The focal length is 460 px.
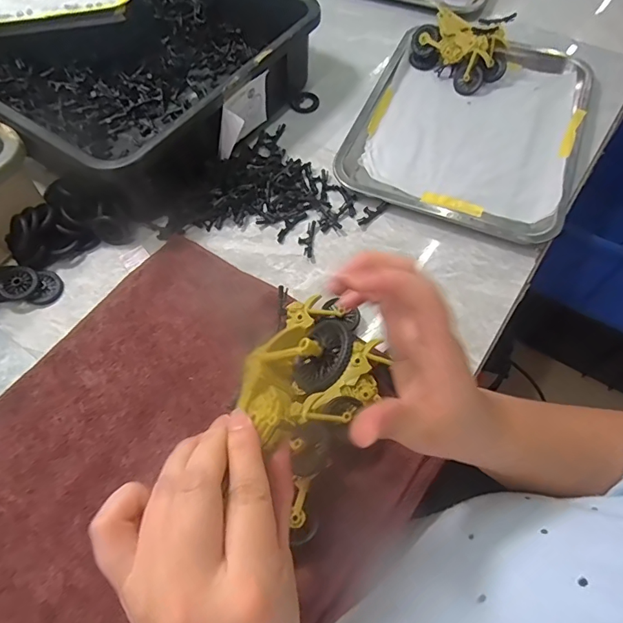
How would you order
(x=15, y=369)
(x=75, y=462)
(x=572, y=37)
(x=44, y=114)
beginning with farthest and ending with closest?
(x=572, y=37)
(x=44, y=114)
(x=15, y=369)
(x=75, y=462)

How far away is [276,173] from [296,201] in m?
0.05

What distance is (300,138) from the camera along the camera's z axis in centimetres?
59.0

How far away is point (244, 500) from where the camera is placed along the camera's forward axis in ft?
0.62

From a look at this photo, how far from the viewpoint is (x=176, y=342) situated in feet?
1.45

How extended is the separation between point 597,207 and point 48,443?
4.615 feet

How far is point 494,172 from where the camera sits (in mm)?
566

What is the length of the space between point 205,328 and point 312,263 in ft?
0.44

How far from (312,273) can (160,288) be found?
0.516ft

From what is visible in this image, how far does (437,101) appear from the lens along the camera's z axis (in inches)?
24.34

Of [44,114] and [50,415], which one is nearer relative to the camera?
[50,415]

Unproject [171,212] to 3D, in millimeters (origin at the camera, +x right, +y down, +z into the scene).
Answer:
(-159, -112, 520)

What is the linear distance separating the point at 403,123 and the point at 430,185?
0.11 m

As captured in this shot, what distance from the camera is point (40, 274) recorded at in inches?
18.72

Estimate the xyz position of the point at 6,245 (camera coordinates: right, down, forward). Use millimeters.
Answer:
(-321, -70, 481)

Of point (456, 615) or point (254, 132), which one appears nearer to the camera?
point (456, 615)

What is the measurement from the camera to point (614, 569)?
0.22 m

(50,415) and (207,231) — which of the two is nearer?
(50,415)

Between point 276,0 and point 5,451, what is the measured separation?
1.965 ft

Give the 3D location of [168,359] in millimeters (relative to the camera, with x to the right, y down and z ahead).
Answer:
(-136, 45, 434)

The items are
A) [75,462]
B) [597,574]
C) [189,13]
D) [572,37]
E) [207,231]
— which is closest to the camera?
[597,574]

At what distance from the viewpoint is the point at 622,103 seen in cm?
61.2

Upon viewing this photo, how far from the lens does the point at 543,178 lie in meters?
0.54
